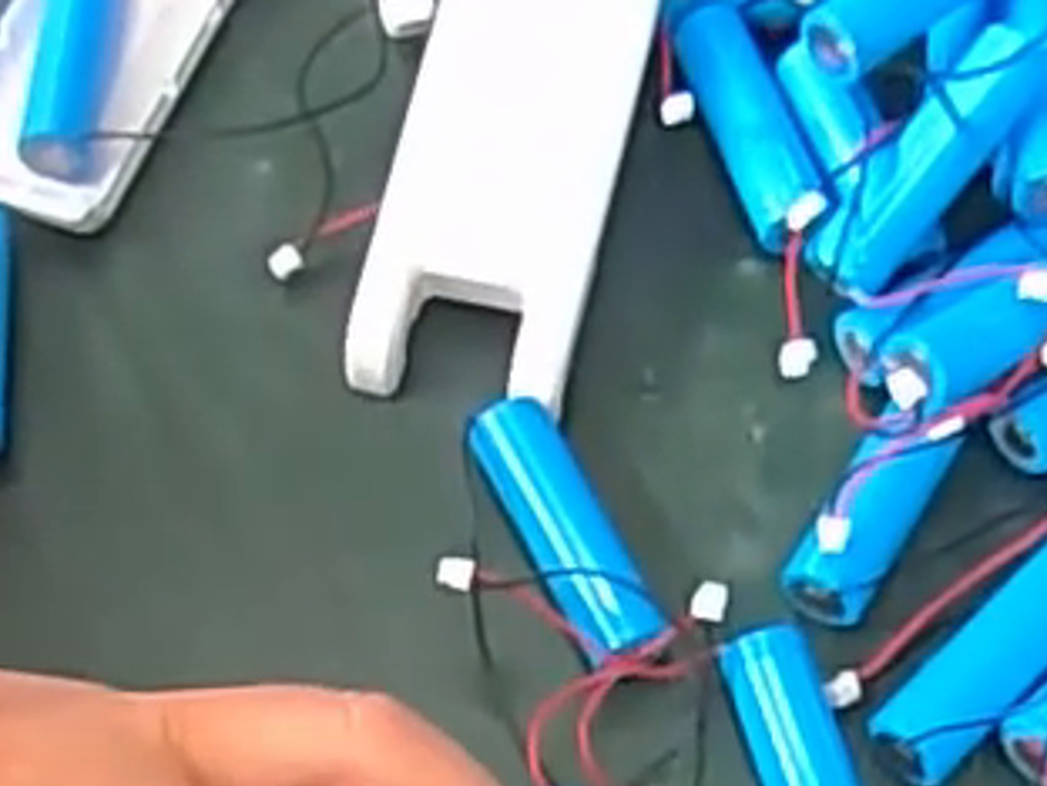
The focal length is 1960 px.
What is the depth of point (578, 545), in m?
0.317
